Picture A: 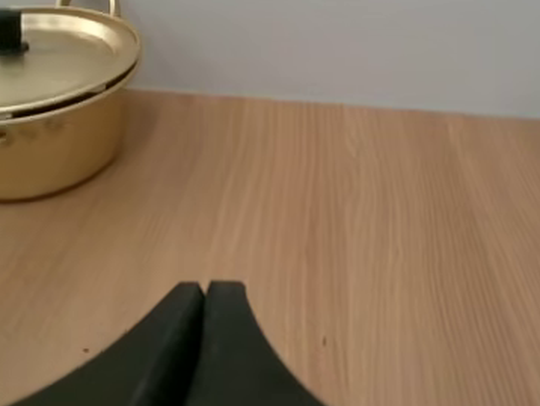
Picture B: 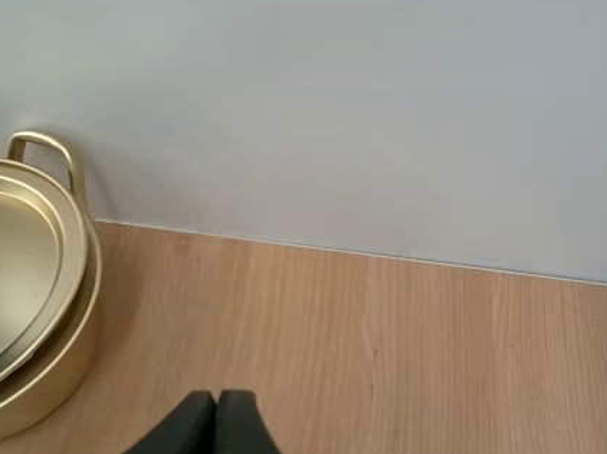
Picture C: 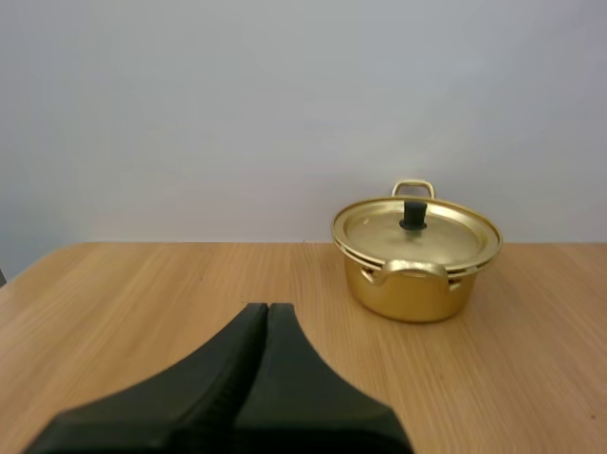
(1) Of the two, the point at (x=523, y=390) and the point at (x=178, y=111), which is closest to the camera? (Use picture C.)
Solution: The point at (x=523, y=390).
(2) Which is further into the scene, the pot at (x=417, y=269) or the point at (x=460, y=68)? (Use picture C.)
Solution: The point at (x=460, y=68).
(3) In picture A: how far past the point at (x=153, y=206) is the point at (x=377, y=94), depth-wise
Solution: About 11.2 centimetres.
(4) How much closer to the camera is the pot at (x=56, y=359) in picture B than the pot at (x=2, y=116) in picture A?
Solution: 4.4 centimetres.
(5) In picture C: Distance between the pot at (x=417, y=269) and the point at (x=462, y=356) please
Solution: About 9.4 centimetres.
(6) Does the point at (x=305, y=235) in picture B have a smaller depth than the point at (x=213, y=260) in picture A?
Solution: No.
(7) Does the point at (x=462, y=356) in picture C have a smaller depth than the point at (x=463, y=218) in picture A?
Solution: Yes.
